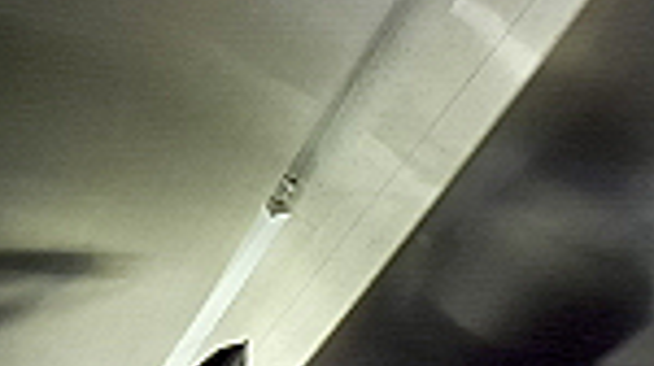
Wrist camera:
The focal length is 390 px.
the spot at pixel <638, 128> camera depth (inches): 6.4
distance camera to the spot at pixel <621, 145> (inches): 6.6
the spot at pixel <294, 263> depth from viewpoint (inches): 38.2
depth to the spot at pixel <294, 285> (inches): 39.3
